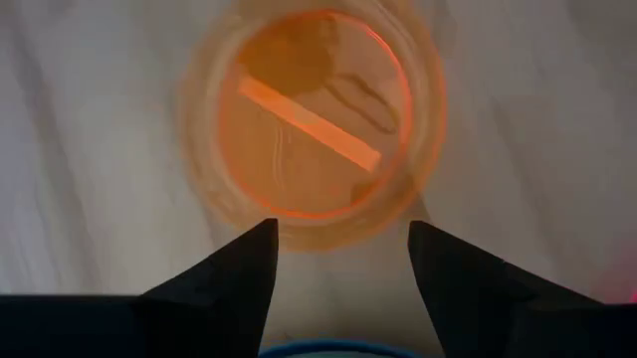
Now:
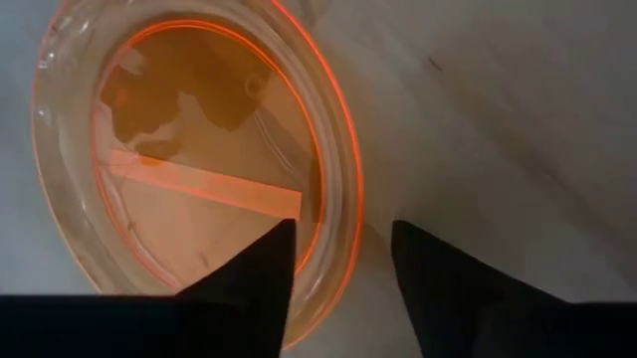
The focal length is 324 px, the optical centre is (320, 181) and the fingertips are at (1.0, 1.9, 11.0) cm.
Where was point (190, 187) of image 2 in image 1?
[298, 121]
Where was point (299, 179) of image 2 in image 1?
[384, 146]
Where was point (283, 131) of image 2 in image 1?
[387, 113]
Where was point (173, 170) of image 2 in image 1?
[288, 105]
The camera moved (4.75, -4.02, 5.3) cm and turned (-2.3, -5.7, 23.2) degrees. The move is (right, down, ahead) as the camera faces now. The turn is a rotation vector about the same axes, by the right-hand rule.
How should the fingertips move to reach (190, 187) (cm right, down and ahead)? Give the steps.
Match in image 1: (298, 121)
Lens distortion: small
Corrected for the turn = (298, 121) rotated by (2.3, 5.7, -23.2) degrees = (305, 115)
Shift in x = 305 − 190 = 115 px
Pixels from centre = 305 − 320 = -15 px
Depth = (focal length × move right − pixels from centre × move ahead) / shift = (324 × 4.75 − (-15) × 5.3) / 115 = (1539 − (-79.5)) / 115 = 1618.5 / 115 = 14.1 cm
Right of the camera = (x − centre x) × depth / focal length = (190 − 320) × 14.1 / 324 = -5.7 cm
Down from the camera = (y − centre y) × depth / focal length = (187 − 181) × 14.1 / 324 = 0.3 cm
Offset = (right, down, depth) − fingertips = (-5.7, 0.3, 14.1) − (1.0, 1.9, 11.0) = (-6.7, -1.6, 3.1) cm
Would closing now pinch that exact spot? no
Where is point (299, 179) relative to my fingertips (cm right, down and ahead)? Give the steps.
Match in image 1: (384, 146)
Lens distortion: small
Corrected for the turn = (384, 146) rotated by (2.3, 5.7, -23.2) degrees = (396, 103)
Shift in x = 396 − 299 = 97 px
Pixels from centre = 396 − 320 = 76 px
Depth = (focal length × move right − pixels from centre × move ahead) / shift = (324 × 4.75 − 76 × 5.3) / 97 = (1539 − 402.8) / 97 = 1136.2 / 97 = 11.7 cm
Right of the camera = (x − centre x) × depth / focal length = (299 − 320) × 11.7 / 324 = -0.8 cm
Down from the camera = (y − centre y) × depth / focal length = (179 − 181) × 11.7 / 324 = -0.1 cm
Offset = (right, down, depth) − fingertips = (-0.8, -0.1, 11.7) − (1.0, 1.9, 11.0) = (-1.8, -2.0, 0.7) cm
Would closing now pinch that exact spot? maybe
